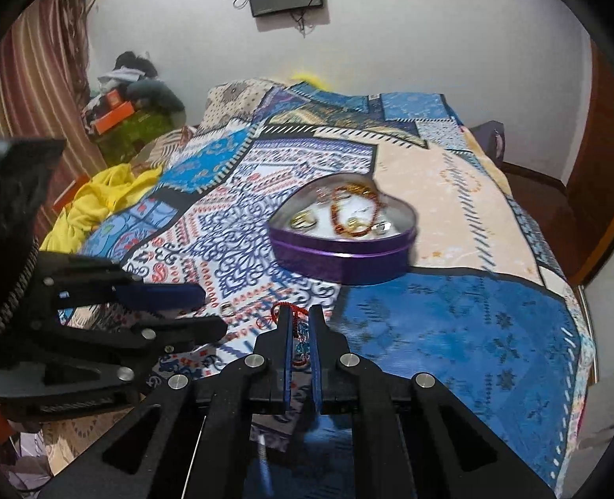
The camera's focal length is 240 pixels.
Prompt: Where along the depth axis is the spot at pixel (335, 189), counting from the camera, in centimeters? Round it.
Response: About 20 centimeters from the camera.

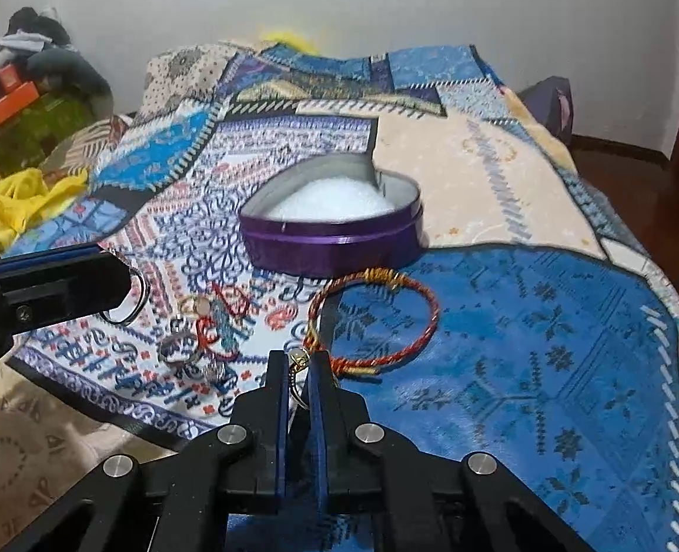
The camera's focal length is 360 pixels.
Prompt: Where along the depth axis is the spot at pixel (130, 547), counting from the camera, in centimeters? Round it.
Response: About 5 centimeters from the camera.

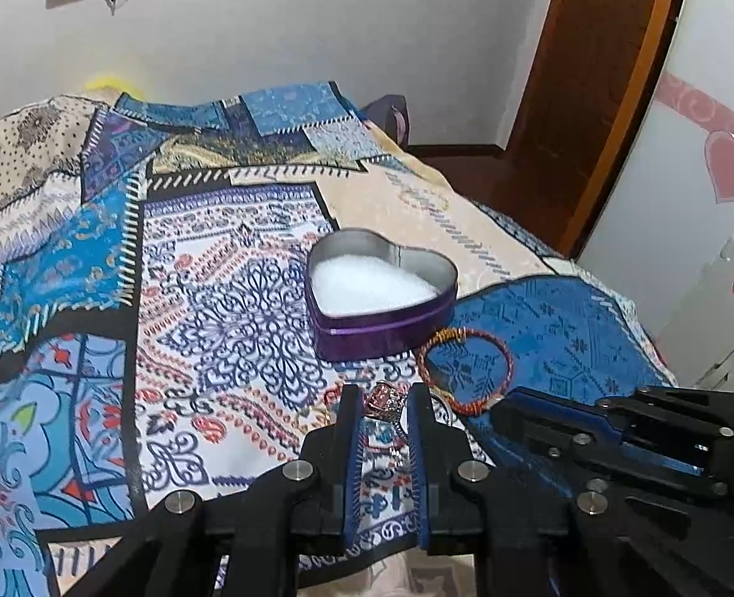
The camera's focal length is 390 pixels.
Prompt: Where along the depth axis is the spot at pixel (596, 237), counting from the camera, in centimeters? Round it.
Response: About 116 centimeters from the camera.

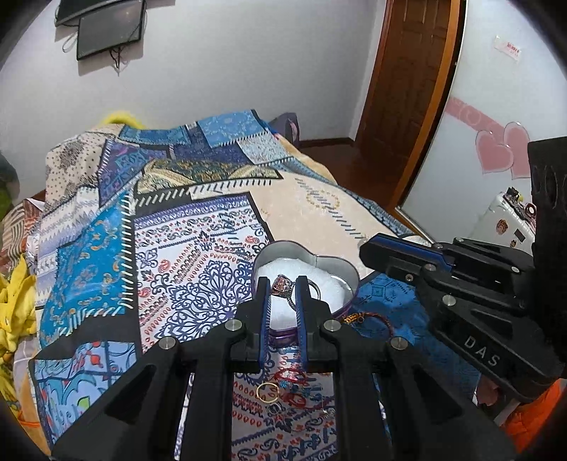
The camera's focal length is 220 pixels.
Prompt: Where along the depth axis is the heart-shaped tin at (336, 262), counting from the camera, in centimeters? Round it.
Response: About 21 centimeters from the camera.

